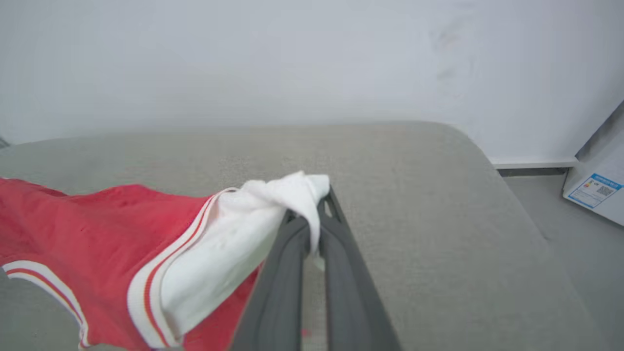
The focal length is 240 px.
What's the z-distance of the point at column 351, row 148 from the camera? Report lengths in millimeters. Reply in plain English. Depth: 402 millimeters.
Depth of the point at column 389, row 235 from the viewer? Report lengths in millimeters. Reply in plain English. It's roughly 288 millimeters from the lens.
Give me the direct distance from the point at column 369, row 146 to the point at column 351, row 148. Report lengths in millimeters. Reply in plain English. Close to 32 millimeters.
What is the distance between the camera and the point at column 369, row 146? Report lengths in millimeters. Reply in plain English. 404 millimeters from the camera.
In this photo, does the point at column 569, row 213 lie less than 520 millimeters from the point the shot was taken from? No.
i need the depth for the point at column 382, row 63
Report lengths in millimeters. Reply in plain English. I'd say 536 millimeters.
